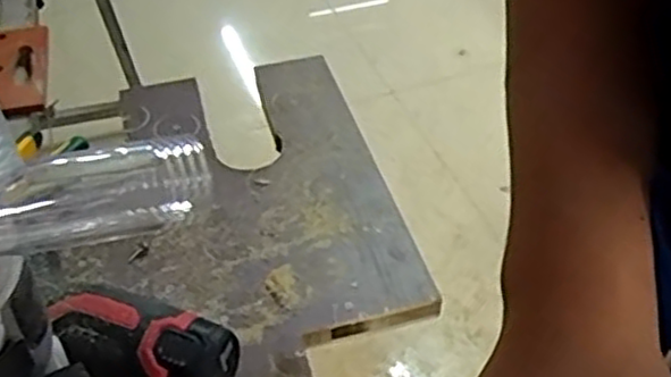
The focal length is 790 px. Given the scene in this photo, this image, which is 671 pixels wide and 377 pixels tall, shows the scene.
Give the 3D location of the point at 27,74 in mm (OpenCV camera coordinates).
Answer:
(-276, -102, 695)

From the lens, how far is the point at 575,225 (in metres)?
0.295

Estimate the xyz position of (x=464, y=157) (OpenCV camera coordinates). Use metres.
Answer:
(0.313, -0.076, 1.928)

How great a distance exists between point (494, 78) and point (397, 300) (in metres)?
1.747

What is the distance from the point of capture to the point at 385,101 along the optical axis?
208.8cm

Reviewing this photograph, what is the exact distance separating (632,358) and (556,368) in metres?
0.026

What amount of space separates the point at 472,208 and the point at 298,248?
53.78 inches

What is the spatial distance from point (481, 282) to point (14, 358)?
1473mm

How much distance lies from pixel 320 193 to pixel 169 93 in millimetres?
169

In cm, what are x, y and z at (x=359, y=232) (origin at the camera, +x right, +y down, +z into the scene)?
(1.5, 2.9, 51.8)

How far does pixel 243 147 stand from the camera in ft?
6.191

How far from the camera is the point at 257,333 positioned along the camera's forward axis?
18.00 inches

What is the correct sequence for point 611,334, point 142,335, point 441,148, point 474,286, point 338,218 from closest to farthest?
point 611,334
point 142,335
point 338,218
point 474,286
point 441,148

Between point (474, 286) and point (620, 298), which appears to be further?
point (474, 286)

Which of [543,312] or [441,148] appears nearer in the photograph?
[543,312]

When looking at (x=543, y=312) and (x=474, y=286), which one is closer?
(x=543, y=312)

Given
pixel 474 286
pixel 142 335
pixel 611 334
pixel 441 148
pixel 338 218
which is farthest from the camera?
pixel 441 148

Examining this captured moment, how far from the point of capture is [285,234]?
1.691 feet

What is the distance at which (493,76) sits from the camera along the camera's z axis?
2.127 meters

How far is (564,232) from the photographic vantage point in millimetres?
297

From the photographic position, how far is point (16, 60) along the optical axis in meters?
0.694

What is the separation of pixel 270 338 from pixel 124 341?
90mm

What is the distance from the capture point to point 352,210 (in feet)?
1.739
